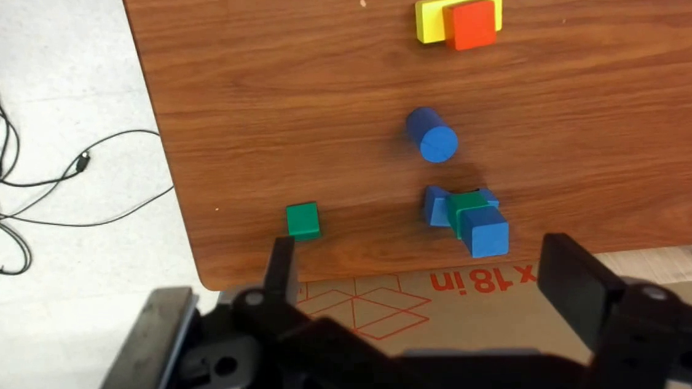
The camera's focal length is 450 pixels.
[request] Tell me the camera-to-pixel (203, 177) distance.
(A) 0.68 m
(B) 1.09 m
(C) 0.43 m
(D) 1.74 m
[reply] C
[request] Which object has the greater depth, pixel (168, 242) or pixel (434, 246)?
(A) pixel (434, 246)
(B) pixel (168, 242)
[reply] B
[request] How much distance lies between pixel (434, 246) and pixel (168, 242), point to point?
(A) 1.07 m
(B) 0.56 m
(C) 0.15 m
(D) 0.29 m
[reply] A
